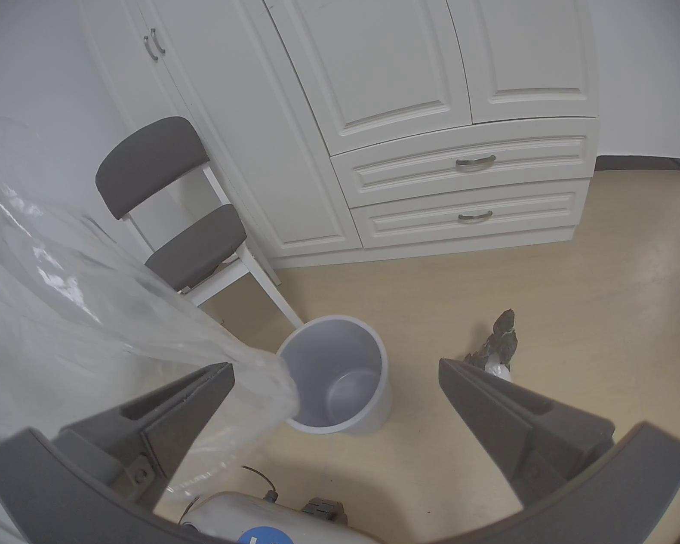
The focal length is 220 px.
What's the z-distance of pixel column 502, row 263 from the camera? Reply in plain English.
The distance between the lens and pixel column 502, row 263 is 0.666m.
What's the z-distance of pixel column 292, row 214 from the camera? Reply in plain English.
The distance between the lens and pixel column 292, row 214 is 0.791m.
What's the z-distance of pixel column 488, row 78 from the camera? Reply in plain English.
The distance between the lens and pixel column 488, row 78 is 0.349m.
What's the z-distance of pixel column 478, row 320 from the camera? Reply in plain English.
The distance between the lens and pixel column 478, row 320 is 0.576m.
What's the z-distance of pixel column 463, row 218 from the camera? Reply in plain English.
The distance between the lens and pixel column 463, row 218 is 0.647m.
